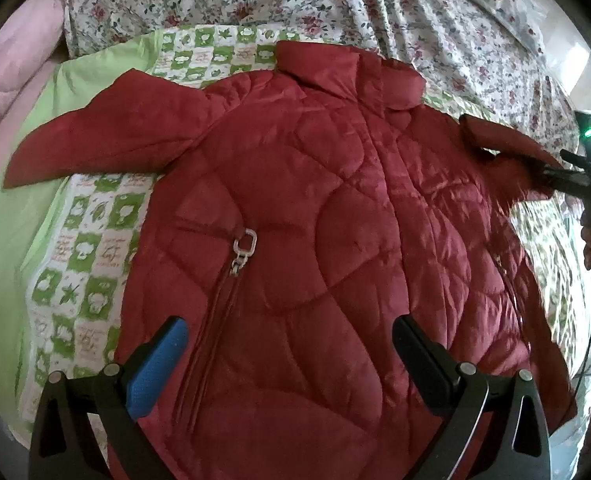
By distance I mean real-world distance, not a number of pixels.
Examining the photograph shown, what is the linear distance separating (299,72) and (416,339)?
37.4 centimetres

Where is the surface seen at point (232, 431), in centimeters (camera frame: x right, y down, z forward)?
(-4.1, 12.8, 12.0)

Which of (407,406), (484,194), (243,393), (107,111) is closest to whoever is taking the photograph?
(243,393)

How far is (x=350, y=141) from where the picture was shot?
0.839ft

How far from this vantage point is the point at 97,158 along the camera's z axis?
204mm

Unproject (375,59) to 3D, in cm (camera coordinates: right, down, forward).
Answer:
(14.3, -32.1, 32.3)

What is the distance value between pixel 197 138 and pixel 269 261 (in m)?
0.152

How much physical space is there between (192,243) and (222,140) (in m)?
0.114

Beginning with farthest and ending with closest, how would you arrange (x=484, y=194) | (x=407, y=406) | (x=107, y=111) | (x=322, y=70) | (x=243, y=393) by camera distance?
(x=322, y=70) > (x=484, y=194) > (x=107, y=111) > (x=407, y=406) > (x=243, y=393)

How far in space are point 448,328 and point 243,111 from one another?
1.035 feet

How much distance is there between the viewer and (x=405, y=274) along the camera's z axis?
0.205 meters

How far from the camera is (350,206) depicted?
215 millimetres

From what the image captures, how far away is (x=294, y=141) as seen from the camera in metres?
0.231

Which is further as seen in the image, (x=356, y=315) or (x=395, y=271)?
(x=395, y=271)

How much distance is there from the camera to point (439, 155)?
0.991ft

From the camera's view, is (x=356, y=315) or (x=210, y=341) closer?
(x=210, y=341)

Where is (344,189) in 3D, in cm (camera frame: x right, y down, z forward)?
(4.6, -4.8, 22.1)

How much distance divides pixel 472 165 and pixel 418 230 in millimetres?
206

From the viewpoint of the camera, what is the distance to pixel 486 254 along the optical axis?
0.746ft

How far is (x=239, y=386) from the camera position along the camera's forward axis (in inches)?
5.56

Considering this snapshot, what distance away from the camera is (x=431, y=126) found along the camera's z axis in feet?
1.090

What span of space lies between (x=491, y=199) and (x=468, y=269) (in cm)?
14.7

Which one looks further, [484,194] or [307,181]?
[484,194]
